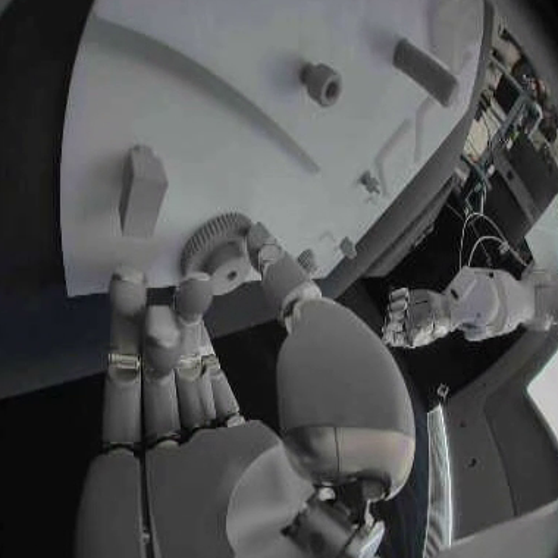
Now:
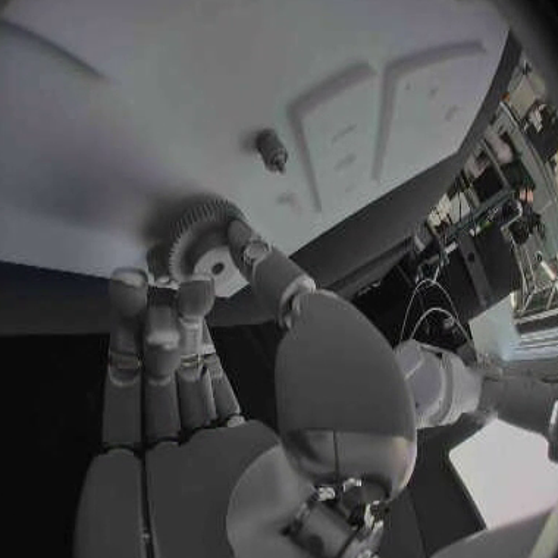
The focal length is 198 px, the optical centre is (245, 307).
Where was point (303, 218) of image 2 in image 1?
[377, 207]
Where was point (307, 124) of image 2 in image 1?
[384, 165]
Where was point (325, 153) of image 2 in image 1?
[391, 171]
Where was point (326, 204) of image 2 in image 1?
[390, 194]
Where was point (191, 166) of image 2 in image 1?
[334, 204]
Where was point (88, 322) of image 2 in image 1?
[239, 324]
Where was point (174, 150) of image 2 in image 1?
[329, 199]
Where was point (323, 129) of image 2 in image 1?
[390, 163]
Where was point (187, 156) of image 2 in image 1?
[333, 200]
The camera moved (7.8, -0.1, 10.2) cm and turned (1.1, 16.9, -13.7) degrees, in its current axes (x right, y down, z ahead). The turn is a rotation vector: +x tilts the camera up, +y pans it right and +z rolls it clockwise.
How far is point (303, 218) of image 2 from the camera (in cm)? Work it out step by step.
In image 1: (377, 207)
Lens distortion: too large to triangulate
Depth by eye ≈ 18.5 cm
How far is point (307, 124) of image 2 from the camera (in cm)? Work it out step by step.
In image 1: (384, 165)
Lens distortion: too large to triangulate
Depth by eye ≈ 8.6 cm
